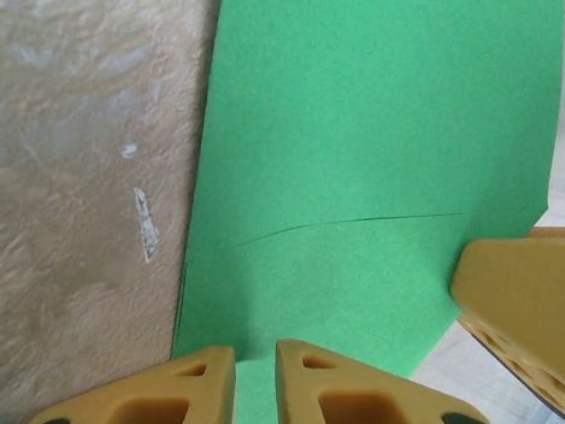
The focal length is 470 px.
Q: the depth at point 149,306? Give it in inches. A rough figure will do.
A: 3 inches
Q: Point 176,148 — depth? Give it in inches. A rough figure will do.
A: 3 inches
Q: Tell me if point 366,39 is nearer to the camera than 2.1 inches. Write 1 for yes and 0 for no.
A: 0
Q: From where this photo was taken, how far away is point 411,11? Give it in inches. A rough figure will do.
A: 4 inches
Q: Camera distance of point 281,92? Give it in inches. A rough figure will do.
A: 3 inches
